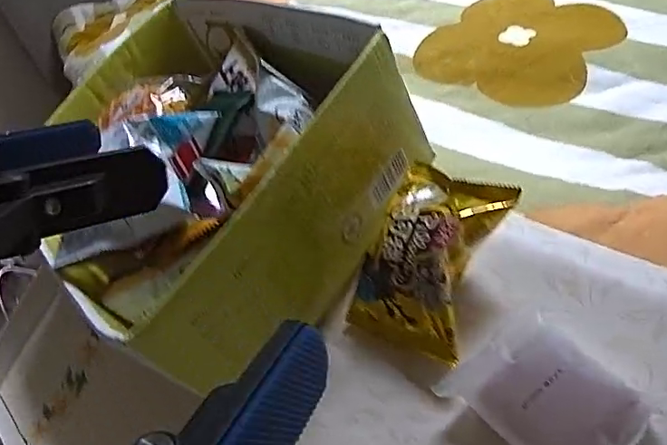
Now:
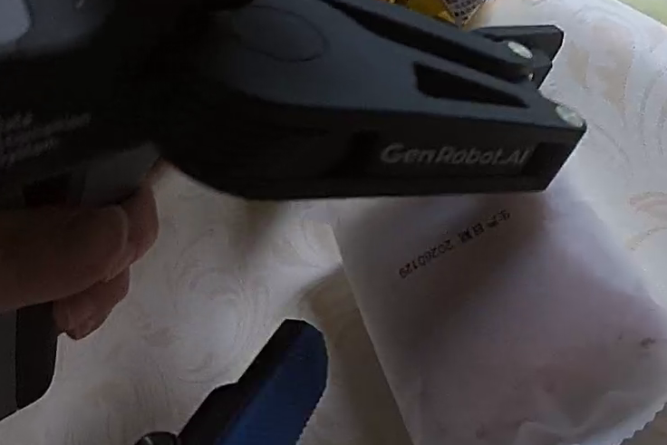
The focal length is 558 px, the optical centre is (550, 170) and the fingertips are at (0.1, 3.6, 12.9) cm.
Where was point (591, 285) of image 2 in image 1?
[603, 386]
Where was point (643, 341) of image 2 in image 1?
[631, 403]
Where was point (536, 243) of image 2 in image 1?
[576, 377]
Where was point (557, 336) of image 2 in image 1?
[599, 409]
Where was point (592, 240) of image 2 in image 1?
[597, 369]
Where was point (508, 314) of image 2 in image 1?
[576, 408]
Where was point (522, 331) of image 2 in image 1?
[583, 412]
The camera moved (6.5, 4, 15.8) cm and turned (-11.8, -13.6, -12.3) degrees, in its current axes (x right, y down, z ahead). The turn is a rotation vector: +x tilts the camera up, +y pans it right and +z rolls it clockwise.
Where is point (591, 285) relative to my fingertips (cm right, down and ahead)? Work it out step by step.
Same point in image 1: (603, 386)
Lens distortion: small
Corrected for the turn = (603, 386) rotated by (11.8, 13.6, 12.3) degrees = (699, 289)
Shift in x = 699 - 591 = 108 px
Pixels from centre = 699 - 550 = 149 px
Depth = (focal length · move right - pixels from centre · move ahead) / shift = (558 · 6.5 - 149 · 15.8) / 108 = (3627 - 2354.2) / 108 = 1272.8 / 108 = 11.8 cm
Right of the camera = (x - centre x) · depth / focal length = (591 - 550) · 11.8 / 558 = 0.9 cm
Down from the camera = (y - centre y) · depth / focal length = (285 - 170) · 11.8 / 558 = 2.4 cm
From the fingertips = (right, down, depth) - fingertips = (0.9, 2.4, 11.8) - (0.1, 3.6, 12.9) = (0.8, -1.2, -1.1) cm
Would closing now pinch that exact spot? maybe
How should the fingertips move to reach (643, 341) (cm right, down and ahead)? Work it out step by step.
Same point in image 1: (631, 403)
Lens distortion: large, but it mostly cancels out here
Corrected for the turn = (631, 403) rotated by (11.8, 13.6, 12.3) degrees = (723, 311)
Shift in x = 723 - 643 = 80 px
Pixels from centre = 723 - 550 = 173 px
Depth = (focal length · move right - pixels from centre · move ahead) / shift = (558 · 6.5 - 173 · 15.8) / 80 = (3627 - 2733.4) / 80 = 893.6 / 80 = 11.2 cm
Right of the camera ≈ 2.0 cm
Down from the camera ≈ 3.6 cm
From the fingertips = (right, down, depth) - fingertips = (2.0, 3.6, 11.2) - (0.1, 3.6, 12.9) = (1.9, 0.0, -1.7) cm
Would closing now pinch that exact spot? yes
